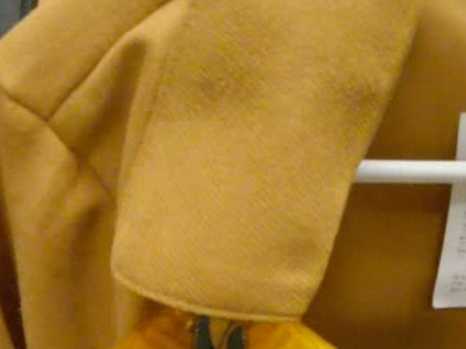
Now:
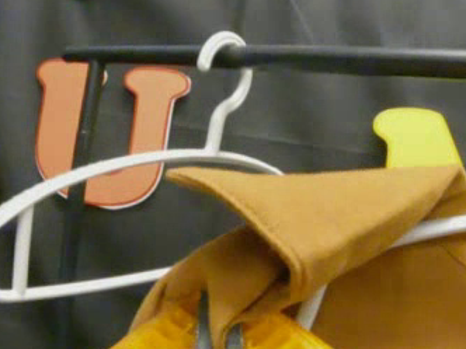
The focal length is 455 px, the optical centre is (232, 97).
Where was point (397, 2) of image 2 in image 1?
out of view
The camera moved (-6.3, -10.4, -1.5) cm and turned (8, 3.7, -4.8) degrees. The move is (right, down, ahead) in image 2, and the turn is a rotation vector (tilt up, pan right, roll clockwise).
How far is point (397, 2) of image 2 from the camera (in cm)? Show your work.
In image 1: out of view, so can't triangulate
Depth by eye ~ 70.9 cm
